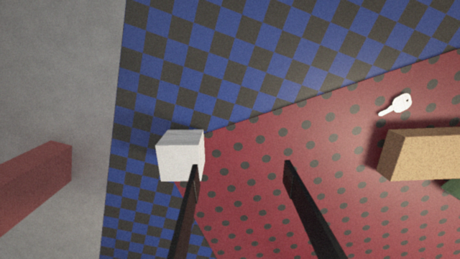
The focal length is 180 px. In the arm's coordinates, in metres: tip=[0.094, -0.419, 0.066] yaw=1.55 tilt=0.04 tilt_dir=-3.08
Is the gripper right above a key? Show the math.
Key: at (397, 104)
Spot straight below the gripper: (235, 127)
Error right in the image ≈ 0.222 m
Error up in the image ≈ 0.024 m
Image right, in the arm's axes = (cos(yaw), sin(yaw)) = (cos(1.55), sin(1.55)) = (0.021, 1.000)
Image up, in the arm's axes = (-sin(yaw), cos(yaw)) = (-1.000, 0.021)
Move = error right × image right + error up × image up = 0.222 × (0.021, 1.000) + 0.024 × (-1.000, 0.021) = (-0.019, 0.223) m
Target = tip + move = (0.094, -0.419) + (-0.019, 0.223) = (0.075, -0.196) m
Distance to move = √((-0.019)² + 0.223²) = 0.224 m
Lined up (within 0.02 m)? 0.224 ≥ 0.02, so no
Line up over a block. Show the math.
Block: at (180, 154)
Spot straight below the gripper: (235, 127)
Error right in the image ≈ -0.067 m
Error up in the image ≈ -0.011 m
Image right, in the arm's axes = (cos(yaw), sin(yaw)) = (cos(1.55), sin(1.55)) = (0.021, 1.000)
Image up, in the arm's axes = (-sin(yaw), cos(yaw)) = (-1.000, 0.021)
Move = error right × image right + error up × image up = -0.067 × (0.021, 1.000) + (-0.011) × (-1.000, 0.021) = (0.010, -0.067) m
Target = tip + move = (0.094, -0.419) + (0.010, -0.067) = (0.104, -0.486) m
Distance to move = √(0.010² + (-0.067)²) = 0.068 m
Lined up to begin with (within 0.02 m)? 0.068 ≥ 0.02, so no
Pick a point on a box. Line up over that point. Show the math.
Box: at (420, 154)
Spot straight below the gripper: (235, 127)
Error right in the image ≈ 0.251 m
Error up in the image ≈ -0.041 m
Image right, in the arm's axes = (cos(yaw), sin(yaw)) = (cos(1.55), sin(1.55)) = (0.021, 1.000)
Image up, in the arm's axes = (-sin(yaw), cos(yaw)) = (-1.000, 0.021)
Move = error right × image right + error up × image up = 0.251 × (0.021, 1.000) + (-0.041) × (-1.000, 0.021) = (0.046, 0.250) m
Target = tip + move = (0.094, -0.419) + (0.046, 0.250) = (0.140, -0.169) m
Distance to move = √(0.046² + 0.250²) = 0.254 m
Lined up to begin with (within 0.02 m)? 0.254 ≥ 0.02, so no
